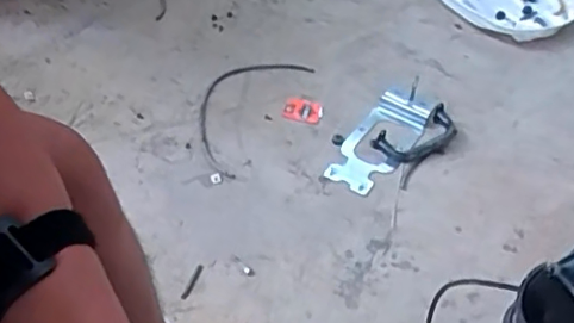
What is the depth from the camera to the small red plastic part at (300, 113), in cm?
121.8
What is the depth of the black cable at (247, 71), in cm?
122.8
